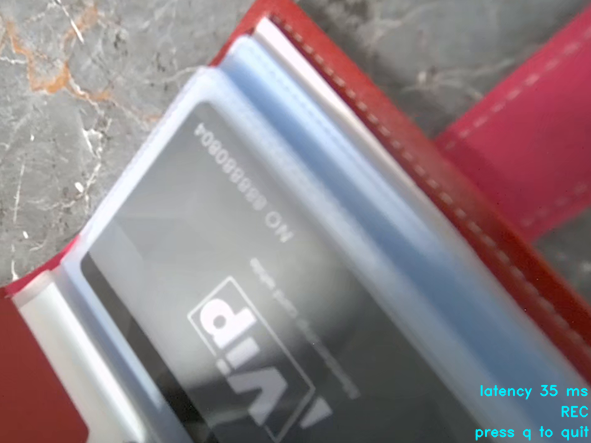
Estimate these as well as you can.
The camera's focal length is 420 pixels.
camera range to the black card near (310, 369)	3 inches.
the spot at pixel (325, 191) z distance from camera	3 inches.
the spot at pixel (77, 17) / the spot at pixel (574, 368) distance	5 inches.
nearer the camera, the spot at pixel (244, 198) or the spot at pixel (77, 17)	The spot at pixel (244, 198).
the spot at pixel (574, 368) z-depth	3 inches.
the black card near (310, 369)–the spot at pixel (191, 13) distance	3 inches.
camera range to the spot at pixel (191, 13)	4 inches.
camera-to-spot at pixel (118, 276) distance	4 inches.
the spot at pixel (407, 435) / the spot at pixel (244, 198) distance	2 inches.
